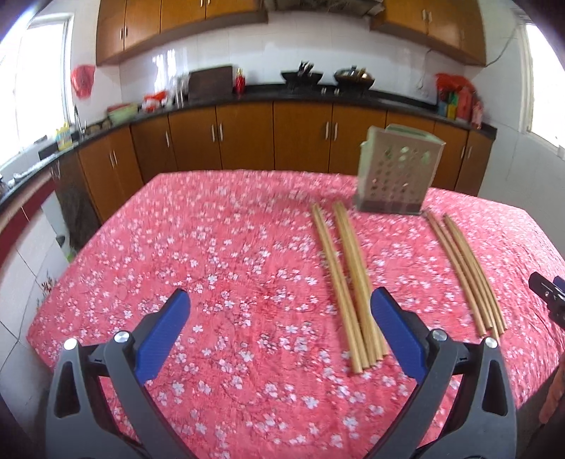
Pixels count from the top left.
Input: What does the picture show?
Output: A gripper's blue-padded fingers reach over a pink floral table with wooden sticks and a beige holder, in a kitchen with brown cabinets.
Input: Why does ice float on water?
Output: Ice is less dense than liquid water.
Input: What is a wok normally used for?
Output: It is used for cooking food, especially stir-frying.
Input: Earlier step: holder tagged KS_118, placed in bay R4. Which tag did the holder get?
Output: KS_118
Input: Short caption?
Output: Chopsticks on a floral tablecloth
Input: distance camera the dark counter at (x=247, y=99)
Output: 120.8 cm
